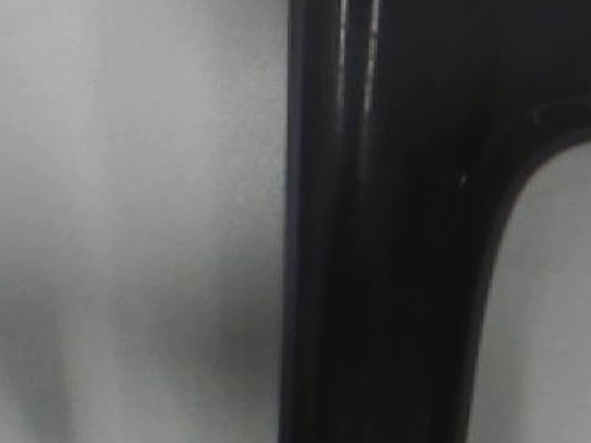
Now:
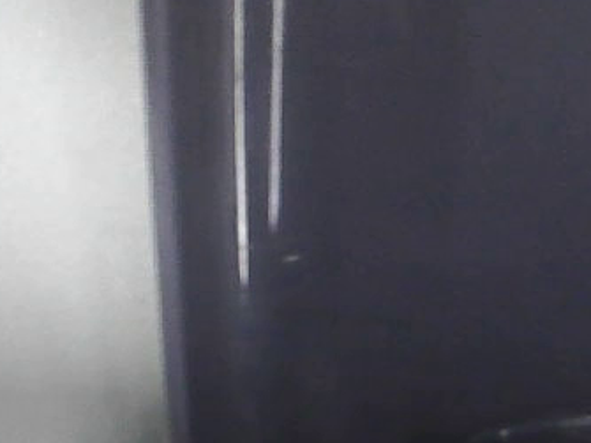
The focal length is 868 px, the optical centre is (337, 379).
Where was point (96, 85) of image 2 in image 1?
out of view
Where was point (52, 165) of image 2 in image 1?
out of view
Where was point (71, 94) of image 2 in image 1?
out of view
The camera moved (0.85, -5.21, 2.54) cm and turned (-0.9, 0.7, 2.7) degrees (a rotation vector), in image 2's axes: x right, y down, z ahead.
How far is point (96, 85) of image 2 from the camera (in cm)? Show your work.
Same point in image 1: out of view, so can't triangulate
Estimated depth ≈ 9.2 cm
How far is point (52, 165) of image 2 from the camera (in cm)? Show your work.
Same point in image 1: out of view, so can't triangulate
Estimated depth ≈ 9.7 cm
